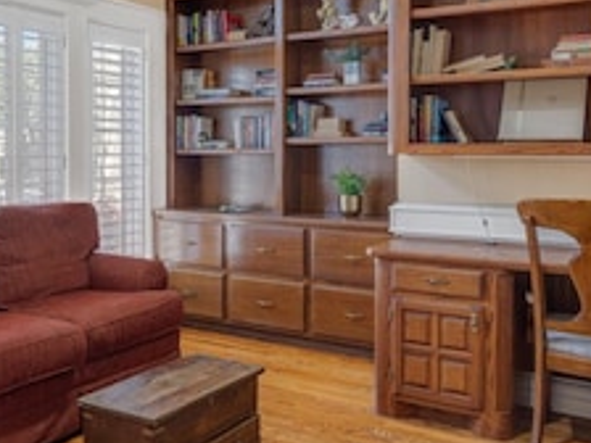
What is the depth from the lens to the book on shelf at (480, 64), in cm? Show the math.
Edges: (445, 67), (515, 63)
Physical size parallel to the image plane ≈ 33.1 cm
Apparent size = sqrt((515 - 445)^2 + (67 - 63)^2) = 70 px
Focal length ≈ 760 px
Distance from the camera = focal length * physical size / apparent size = 760 * 33.1 / 70 = 359.4 cm
